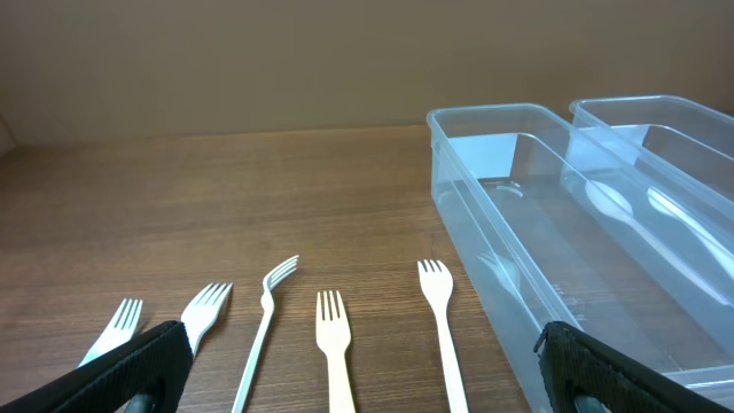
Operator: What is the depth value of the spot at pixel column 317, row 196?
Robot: 17.8 inches
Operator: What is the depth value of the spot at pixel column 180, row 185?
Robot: 19.1 inches
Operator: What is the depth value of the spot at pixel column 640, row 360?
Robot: 10.4 inches
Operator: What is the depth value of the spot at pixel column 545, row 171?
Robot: 16.6 inches
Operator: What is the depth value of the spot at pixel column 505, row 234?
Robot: 8.9 inches
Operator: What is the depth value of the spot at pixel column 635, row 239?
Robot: 13.7 inches
